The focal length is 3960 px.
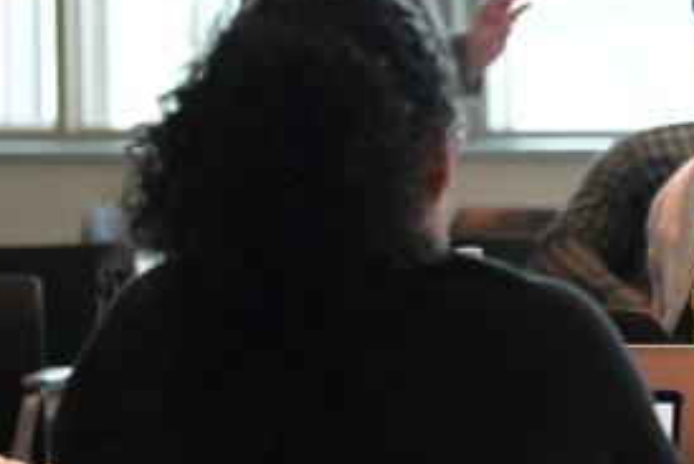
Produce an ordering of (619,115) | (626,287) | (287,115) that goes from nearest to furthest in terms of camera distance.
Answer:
(287,115) < (626,287) < (619,115)

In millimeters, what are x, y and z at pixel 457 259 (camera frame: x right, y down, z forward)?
(73, 19, 2634)

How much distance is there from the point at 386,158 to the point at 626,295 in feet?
15.6

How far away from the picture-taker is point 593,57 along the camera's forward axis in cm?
1281

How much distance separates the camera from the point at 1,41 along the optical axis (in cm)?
1397

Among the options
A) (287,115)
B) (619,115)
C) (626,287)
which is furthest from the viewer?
(619,115)

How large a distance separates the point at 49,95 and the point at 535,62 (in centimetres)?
190

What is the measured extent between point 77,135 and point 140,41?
1.28 ft

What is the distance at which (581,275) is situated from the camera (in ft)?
24.5

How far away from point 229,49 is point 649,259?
455 cm

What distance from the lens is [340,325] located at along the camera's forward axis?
256 cm

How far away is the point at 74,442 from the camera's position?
2744 mm

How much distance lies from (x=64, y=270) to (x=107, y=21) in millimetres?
5445

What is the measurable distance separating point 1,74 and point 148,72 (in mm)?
626

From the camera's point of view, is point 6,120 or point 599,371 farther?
point 6,120

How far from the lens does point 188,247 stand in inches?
104

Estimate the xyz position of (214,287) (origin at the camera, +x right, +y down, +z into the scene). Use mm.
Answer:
(-87, 37, 2613)

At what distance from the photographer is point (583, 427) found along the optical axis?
8.47 feet

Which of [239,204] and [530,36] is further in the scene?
[530,36]

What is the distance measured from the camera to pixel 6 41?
1396 centimetres

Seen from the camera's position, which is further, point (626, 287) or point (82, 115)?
point (82, 115)

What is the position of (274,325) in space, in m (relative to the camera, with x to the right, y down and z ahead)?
(-0.05, 0.06, 2.58)

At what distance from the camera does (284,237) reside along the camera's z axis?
2.57 metres
